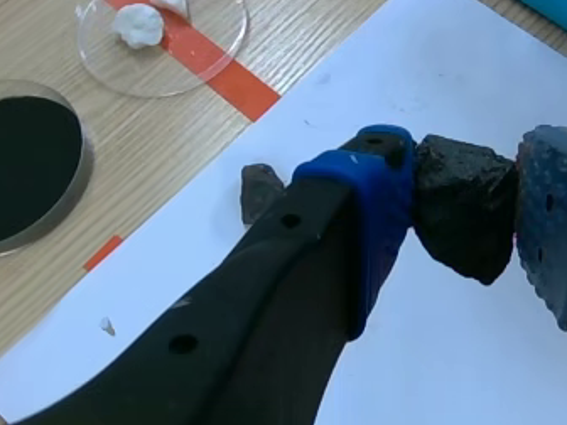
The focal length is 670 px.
Find the distance between the white paper sheet located at column 520, row 71 and the camera. Roughly 32.6 centimeters
The dark mineral located at column 459, row 223 — depth? Roughly 13.8 centimeters
What's the distance to the point at column 105, row 203 from the camera position? Roughly 33.0 centimeters
